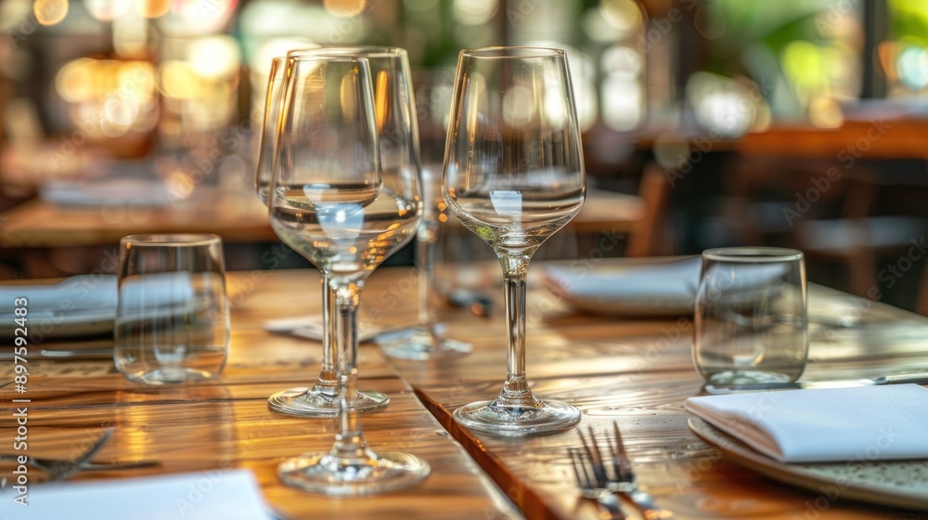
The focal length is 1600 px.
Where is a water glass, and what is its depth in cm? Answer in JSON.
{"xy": [172, 308], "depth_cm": 99.3}
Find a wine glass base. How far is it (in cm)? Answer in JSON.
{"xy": [352, 473], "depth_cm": 77.0}
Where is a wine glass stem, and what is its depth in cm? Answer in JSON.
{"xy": [348, 371], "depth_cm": 77.8}
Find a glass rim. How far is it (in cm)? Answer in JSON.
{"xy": [349, 51], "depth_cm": 83.6}
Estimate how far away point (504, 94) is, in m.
0.874
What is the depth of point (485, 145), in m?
0.869
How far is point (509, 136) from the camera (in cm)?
86.9
